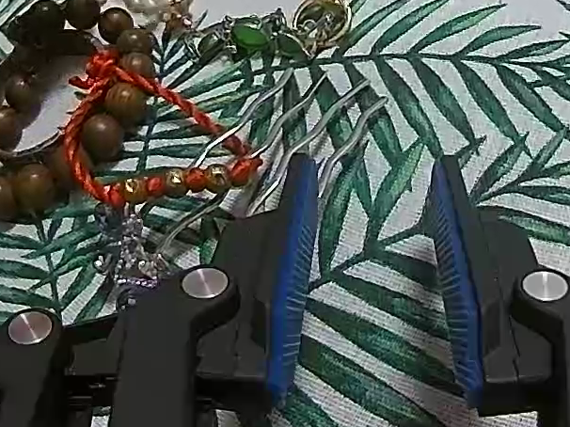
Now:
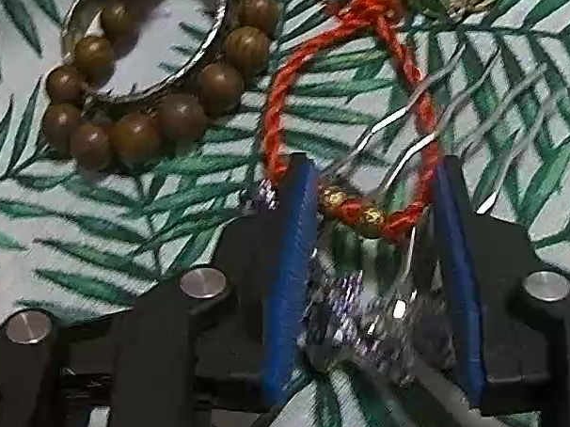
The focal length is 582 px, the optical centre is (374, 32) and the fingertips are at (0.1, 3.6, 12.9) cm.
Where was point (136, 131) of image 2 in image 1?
[33, 178]
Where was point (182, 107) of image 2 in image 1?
[73, 157]
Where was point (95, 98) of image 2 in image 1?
[4, 160]
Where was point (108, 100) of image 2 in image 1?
[13, 158]
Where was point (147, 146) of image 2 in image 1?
[44, 192]
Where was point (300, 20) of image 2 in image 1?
[174, 75]
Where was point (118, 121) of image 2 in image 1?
[18, 173]
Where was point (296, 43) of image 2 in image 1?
[171, 95]
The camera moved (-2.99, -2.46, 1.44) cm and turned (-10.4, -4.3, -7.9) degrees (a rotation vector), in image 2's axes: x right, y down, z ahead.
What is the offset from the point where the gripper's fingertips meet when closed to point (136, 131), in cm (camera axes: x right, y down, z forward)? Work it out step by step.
Same point in image 1: (33, 178)
Lens distortion: too large to triangulate
Depth ≈ 14.5 cm
Right of the camera ≈ -6.4 cm
Down from the camera ≈ 2.7 cm
From the fingertips = (right, down, depth) - fingertips = (-6.4, 2.7, 14.5) - (0.1, 3.6, 12.9) = (-6.5, -0.9, 1.6) cm
Would closing now pinch that exact spot? no
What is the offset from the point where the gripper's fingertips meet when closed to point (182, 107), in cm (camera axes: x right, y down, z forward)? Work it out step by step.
Same point in image 1: (73, 157)
Lens distortion: large, but it mostly cancels out here
Corrected for the turn = (73, 157) rotated by (10.4, 4.3, 7.9) degrees = (124, 10)
Shift in y = 10 - 107 = -97 px
Pixels from centre = 10 - 32 = -22 px
Depth = (focal length * move down - pixels from centre * move ahead) / shift = (582 * (-2.46) - (-22) * 1.44) / (-97) = (-1431.72 - (-31.68)) / (-97) = -1400.04 / (-97) = 14.4 cm
Right of the camera ≈ -5.0 cm
Down from the camera ≈ 2.0 cm
From the fingertips = (right, down, depth) - fingertips = (-5.0, 2.0, 14.4) - (0.1, 3.6, 12.9) = (-5.1, -1.6, 1.5) cm
Would closing now pinch that exact spot? no
